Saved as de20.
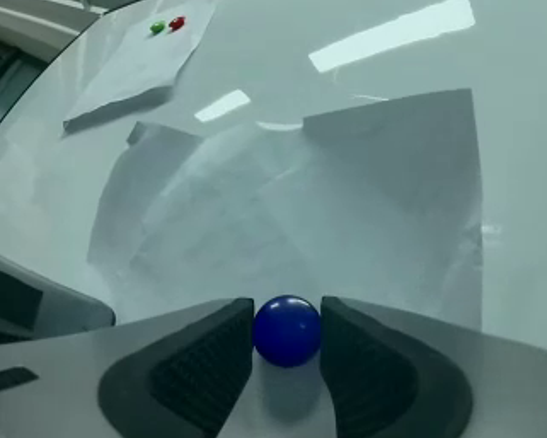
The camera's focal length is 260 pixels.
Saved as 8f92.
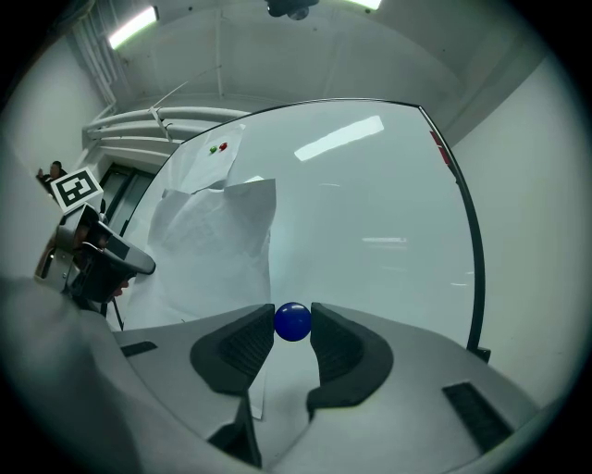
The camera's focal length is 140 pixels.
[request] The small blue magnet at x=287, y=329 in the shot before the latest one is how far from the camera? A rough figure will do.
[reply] 0.11 metres
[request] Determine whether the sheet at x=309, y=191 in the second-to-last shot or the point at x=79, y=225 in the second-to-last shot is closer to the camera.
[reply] the sheet at x=309, y=191 in the second-to-last shot
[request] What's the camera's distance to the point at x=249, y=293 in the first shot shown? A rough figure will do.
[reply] 0.13 metres
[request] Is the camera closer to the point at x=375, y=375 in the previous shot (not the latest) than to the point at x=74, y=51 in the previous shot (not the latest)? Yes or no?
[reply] yes
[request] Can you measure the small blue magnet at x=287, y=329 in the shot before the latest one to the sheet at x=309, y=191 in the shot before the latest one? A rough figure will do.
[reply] 0.07 metres
